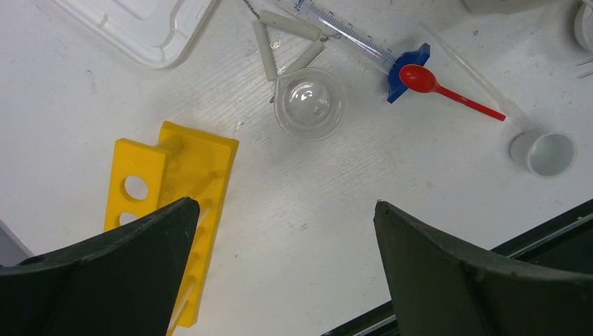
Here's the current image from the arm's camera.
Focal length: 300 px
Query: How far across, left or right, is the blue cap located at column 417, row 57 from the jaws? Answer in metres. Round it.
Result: Probably 0.10 metres right.
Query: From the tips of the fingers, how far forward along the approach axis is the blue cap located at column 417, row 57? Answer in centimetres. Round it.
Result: 15 centimetres in the pointing direction.
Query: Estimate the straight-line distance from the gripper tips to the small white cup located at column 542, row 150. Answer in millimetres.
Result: About 291 millimetres.
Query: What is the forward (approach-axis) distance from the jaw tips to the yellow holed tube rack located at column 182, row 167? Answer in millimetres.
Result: About 117 millimetres, forward only.
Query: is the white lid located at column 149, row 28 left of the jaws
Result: Yes.
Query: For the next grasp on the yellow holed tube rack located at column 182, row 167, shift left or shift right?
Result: Going by the photo, left.
